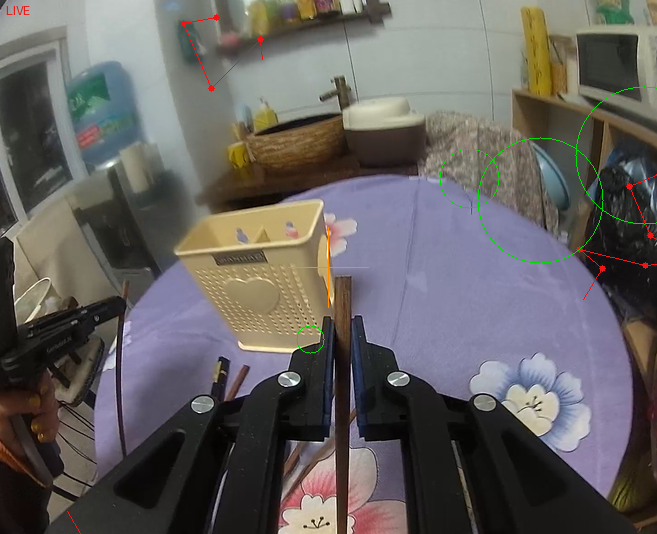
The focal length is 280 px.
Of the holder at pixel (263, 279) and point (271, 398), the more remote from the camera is the holder at pixel (263, 279).
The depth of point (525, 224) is 40 centimetres.
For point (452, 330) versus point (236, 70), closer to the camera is point (452, 330).
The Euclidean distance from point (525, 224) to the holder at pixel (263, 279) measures 44 centimetres.
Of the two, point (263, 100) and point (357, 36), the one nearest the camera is point (357, 36).
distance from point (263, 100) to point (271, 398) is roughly 130 centimetres
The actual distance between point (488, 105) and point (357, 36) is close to 63 centimetres.
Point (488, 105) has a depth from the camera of 91 centimetres.
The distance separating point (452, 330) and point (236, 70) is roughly 135 centimetres.
